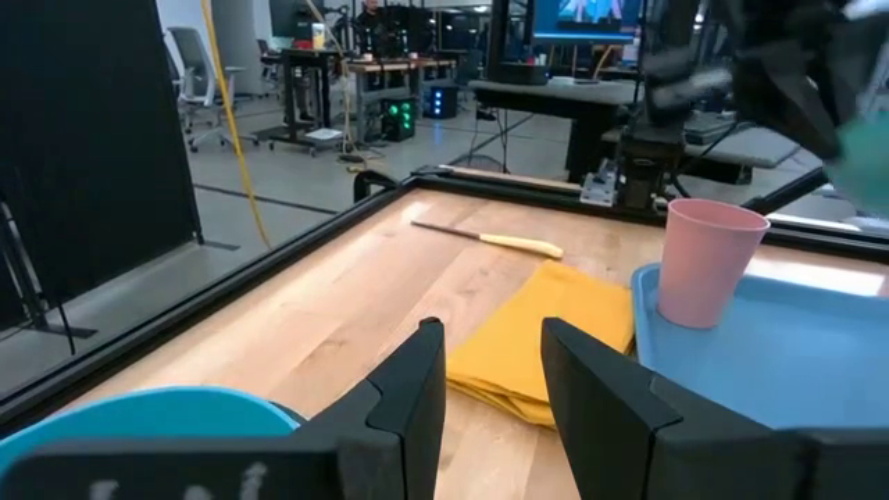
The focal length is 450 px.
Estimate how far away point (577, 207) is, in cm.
71.7
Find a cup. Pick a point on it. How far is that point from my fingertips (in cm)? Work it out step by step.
Where the fingertips would meet: pixel (489, 333), depth ≈ 11.0 cm
Cup: pixel (714, 229), depth ≈ 37.4 cm
Ahead = object depth − fingertip depth = 37.4 − 11.0 = 26.4 cm
Right of the fingertips ≈ 21.3 cm
Down from the fingertips ≈ -4.0 cm
Straight-line distance = √(ahead² + right² + down²) = √(26.4² + 21.3² + (-4.0)²) = 34.2 cm
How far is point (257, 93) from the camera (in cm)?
512.8
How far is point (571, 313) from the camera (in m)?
0.421
